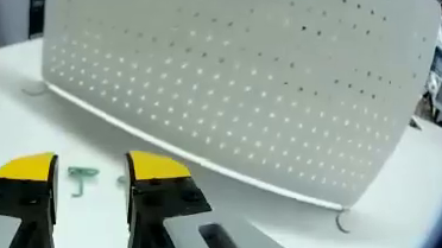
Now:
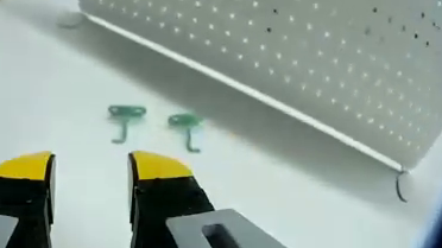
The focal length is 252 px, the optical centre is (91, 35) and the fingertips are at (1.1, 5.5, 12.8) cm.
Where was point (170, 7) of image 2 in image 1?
[124, 75]
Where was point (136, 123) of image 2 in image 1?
[90, 181]
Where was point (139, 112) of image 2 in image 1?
[93, 172]
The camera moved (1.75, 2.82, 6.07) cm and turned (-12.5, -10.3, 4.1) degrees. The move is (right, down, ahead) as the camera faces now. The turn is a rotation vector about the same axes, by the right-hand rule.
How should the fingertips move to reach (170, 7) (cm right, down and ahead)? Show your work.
Match in image 1: (124, 75)
Lens distortion: small
Corrected for the turn = (124, 75) rotated by (12.5, 10.3, -4.1) degrees = (172, 16)
Disparity in y = 16 - 7 = 9 px, too small to triangulate
Depth by eye ~ 35.3 cm
Right of the camera ~ 11.6 cm
Down from the camera ~ -4.1 cm
Offset = (right, down, depth) - fingertips = (11.6, -4.1, 35.3) - (1.1, 5.5, 12.8) = (10.5, -9.6, 22.5) cm
Between the fingers? no
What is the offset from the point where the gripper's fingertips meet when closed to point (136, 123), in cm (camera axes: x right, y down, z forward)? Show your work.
Match in image 1: (90, 181)
Lens distortion: too large to triangulate
Depth by eye ~ 27.5 cm
Right of the camera ~ 5.3 cm
Down from the camera ~ 10.1 cm
Offset = (right, down, depth) - fingertips = (5.3, 10.1, 27.5) - (1.1, 5.5, 12.8) = (4.2, 4.6, 14.7) cm
Between the fingers? no
